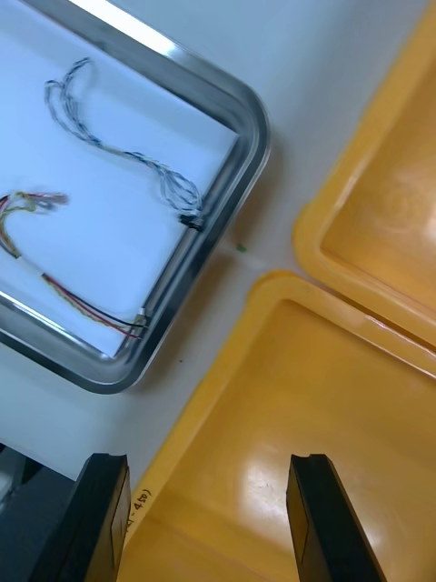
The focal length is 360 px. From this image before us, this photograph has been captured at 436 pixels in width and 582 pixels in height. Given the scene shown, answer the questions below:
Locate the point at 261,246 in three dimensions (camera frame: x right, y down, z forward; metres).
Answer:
(0.041, -0.035, 0.288)

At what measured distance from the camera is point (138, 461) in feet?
1.136

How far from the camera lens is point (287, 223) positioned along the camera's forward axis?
11.10 inches

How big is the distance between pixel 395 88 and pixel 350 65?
75 millimetres

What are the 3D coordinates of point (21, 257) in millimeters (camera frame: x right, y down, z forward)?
(-160, -28, 302)

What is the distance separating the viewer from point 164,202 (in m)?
0.281

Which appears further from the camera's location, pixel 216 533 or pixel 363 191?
pixel 216 533

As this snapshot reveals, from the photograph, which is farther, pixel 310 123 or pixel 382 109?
pixel 310 123

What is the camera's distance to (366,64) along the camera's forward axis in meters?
0.251

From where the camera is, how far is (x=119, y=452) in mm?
345

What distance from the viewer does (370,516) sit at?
13.10 inches

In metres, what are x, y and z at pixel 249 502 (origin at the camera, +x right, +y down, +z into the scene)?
(0.037, 0.202, 0.340)

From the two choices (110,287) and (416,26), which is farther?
(110,287)

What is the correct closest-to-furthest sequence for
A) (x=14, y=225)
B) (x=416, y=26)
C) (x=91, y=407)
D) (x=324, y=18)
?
(x=416, y=26)
(x=324, y=18)
(x=14, y=225)
(x=91, y=407)

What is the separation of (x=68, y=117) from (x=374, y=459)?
38.6cm

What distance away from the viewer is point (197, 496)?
344mm

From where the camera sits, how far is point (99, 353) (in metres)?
0.313

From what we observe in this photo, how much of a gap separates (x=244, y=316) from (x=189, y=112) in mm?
157

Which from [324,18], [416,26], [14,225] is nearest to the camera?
[416,26]

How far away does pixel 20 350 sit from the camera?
289 millimetres

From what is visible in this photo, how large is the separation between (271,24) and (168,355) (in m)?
0.266

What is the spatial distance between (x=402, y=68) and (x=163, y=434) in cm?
32.9

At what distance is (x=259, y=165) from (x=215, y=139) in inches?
1.86
